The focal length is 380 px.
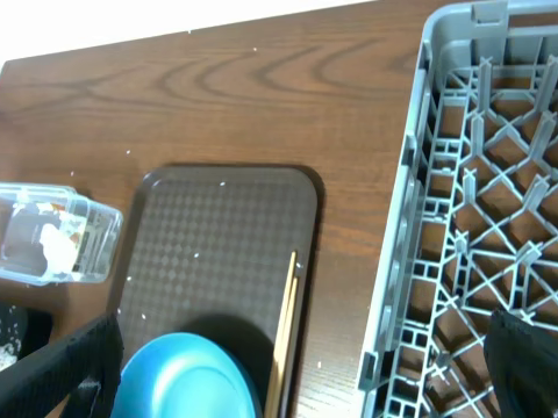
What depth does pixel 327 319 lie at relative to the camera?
417 millimetres

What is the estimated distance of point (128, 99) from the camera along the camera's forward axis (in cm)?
67.7

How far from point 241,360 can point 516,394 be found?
40.4 centimetres

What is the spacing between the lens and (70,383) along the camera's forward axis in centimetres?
7.1

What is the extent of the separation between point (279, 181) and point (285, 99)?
4.83 inches

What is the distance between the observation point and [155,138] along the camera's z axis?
61.9 centimetres

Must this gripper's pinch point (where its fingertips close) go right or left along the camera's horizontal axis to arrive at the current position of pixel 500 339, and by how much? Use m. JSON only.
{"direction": "right", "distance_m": 0.044}

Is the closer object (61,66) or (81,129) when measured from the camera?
(81,129)

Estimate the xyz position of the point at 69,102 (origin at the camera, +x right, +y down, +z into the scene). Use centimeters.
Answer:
(-40.4, -20.6, 75.5)

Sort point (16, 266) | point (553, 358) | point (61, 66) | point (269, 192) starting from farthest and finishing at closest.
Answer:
point (61, 66)
point (16, 266)
point (269, 192)
point (553, 358)

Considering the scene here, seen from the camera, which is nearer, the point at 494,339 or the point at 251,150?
the point at 494,339

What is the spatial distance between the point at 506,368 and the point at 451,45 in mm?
378

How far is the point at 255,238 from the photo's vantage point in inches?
19.01

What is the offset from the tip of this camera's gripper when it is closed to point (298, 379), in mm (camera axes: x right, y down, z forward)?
(15, 153, 321)

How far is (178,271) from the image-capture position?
1.721 feet

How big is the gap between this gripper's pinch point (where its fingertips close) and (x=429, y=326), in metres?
0.303

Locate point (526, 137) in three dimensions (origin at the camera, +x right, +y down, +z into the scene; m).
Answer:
(0.251, -0.073, 0.363)

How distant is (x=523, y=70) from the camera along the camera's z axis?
1.215ft

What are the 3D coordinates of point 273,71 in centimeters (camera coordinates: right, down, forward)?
(-0.7, -19.9, 54.5)

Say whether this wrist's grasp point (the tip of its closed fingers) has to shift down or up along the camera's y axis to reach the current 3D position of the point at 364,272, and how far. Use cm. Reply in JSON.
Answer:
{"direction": "down", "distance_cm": 3.6}

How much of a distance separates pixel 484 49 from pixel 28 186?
625 millimetres

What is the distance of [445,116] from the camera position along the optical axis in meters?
0.404

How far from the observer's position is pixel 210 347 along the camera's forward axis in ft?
1.415

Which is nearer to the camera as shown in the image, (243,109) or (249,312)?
(249,312)

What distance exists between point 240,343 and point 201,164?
25.7 centimetres

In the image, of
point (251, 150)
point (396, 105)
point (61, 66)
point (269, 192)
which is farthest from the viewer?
point (61, 66)

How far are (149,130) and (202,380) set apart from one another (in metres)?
0.393
